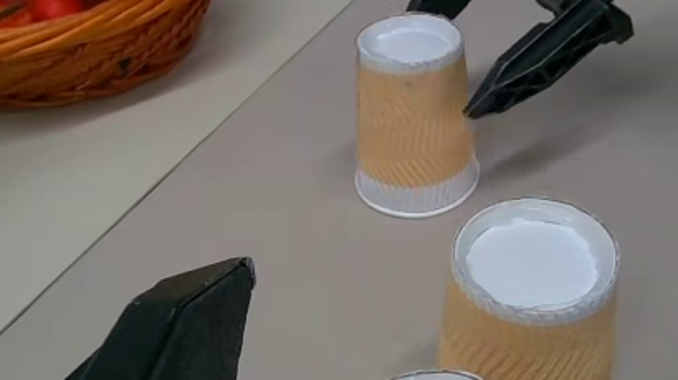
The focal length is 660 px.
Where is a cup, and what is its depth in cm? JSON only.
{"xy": [531, 303], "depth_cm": 19.4}
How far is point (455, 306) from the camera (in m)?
0.214
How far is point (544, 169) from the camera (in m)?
0.355
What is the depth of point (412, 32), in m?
0.313
